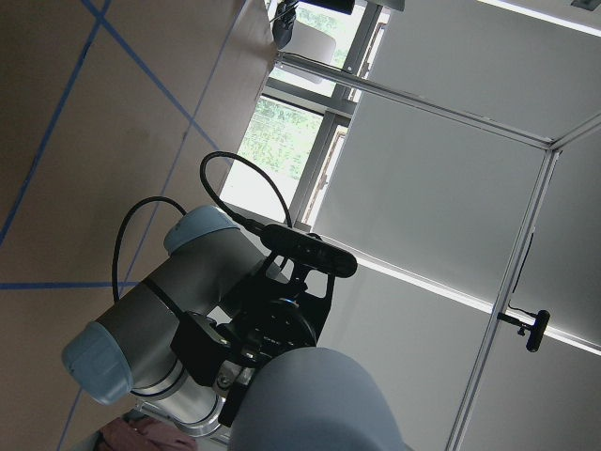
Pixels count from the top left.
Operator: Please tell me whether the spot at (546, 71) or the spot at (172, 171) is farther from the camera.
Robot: The spot at (546, 71).
